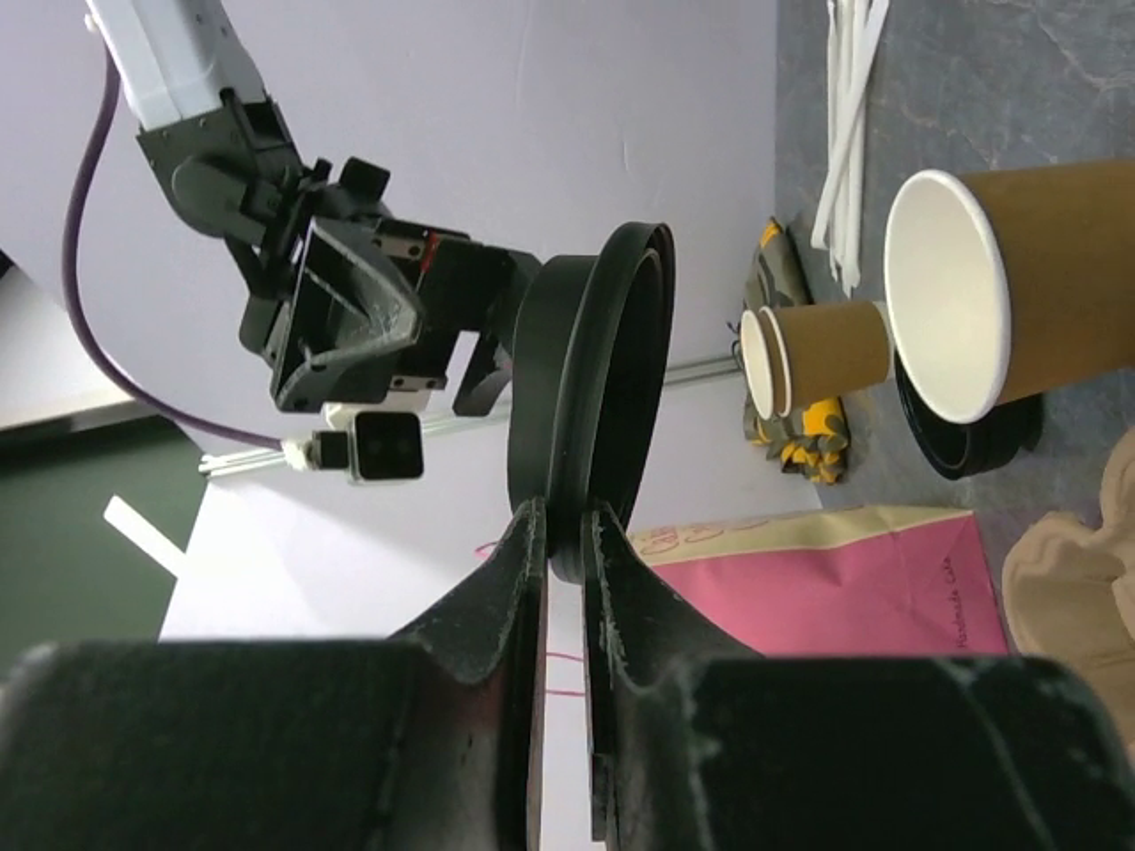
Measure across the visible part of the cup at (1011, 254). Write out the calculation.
True size ≈ 7.2 cm
Endpoints: (1007, 170), (1018, 398)
Size in the image = √((1018 − 1007)² + (398 − 170)²) = 228 px
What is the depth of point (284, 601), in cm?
94.4
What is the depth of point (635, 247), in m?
0.15
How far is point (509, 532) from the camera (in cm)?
12.1
